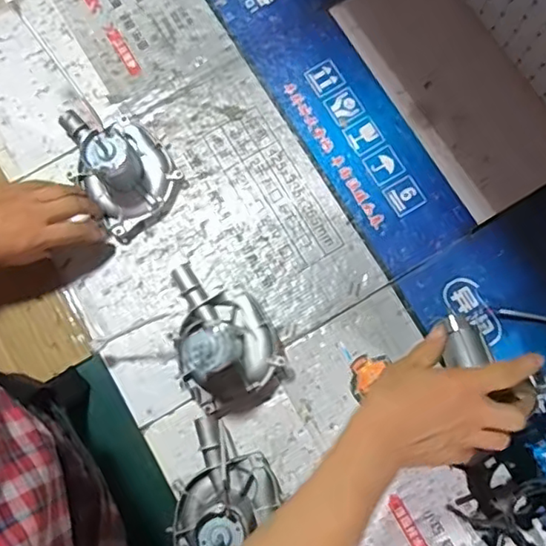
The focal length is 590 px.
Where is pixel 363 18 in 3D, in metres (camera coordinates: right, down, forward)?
(0.114, -0.318, 0.732)

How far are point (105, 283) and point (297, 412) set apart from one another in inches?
10.31

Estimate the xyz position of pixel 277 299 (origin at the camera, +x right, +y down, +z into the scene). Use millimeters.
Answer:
(6, 30, 667)

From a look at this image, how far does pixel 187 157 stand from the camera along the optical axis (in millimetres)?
699

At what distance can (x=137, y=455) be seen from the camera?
638 mm

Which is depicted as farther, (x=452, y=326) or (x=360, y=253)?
(x=360, y=253)

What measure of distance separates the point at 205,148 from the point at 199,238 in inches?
4.39

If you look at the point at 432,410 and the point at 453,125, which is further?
the point at 453,125

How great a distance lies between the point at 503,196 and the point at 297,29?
0.327 meters

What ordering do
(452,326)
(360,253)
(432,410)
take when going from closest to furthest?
(432,410) → (452,326) → (360,253)

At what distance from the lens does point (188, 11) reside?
29.51 inches

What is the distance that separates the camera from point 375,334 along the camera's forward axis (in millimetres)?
657

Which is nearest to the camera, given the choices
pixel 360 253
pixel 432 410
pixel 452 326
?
pixel 432 410

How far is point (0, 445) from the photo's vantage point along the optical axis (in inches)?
11.50

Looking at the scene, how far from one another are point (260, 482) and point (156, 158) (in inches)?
14.96

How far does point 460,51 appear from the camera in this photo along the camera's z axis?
2.299 ft

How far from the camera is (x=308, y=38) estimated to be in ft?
2.404

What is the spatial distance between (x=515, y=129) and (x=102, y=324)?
20.74 inches

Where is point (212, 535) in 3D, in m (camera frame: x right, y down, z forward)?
(-0.055, 0.237, 0.530)

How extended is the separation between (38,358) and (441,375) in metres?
0.435

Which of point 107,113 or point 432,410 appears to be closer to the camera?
point 432,410

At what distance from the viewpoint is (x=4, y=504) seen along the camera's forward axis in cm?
27.1

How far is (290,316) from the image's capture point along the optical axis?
66.2 centimetres
